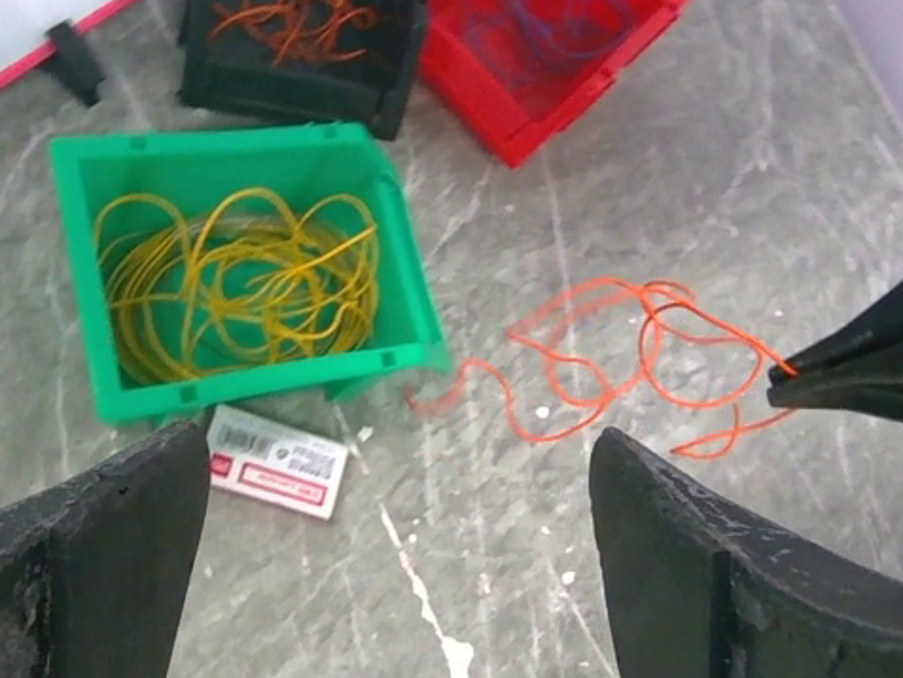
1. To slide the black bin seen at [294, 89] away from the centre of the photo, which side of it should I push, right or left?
right
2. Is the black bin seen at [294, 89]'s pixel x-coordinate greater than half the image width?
no
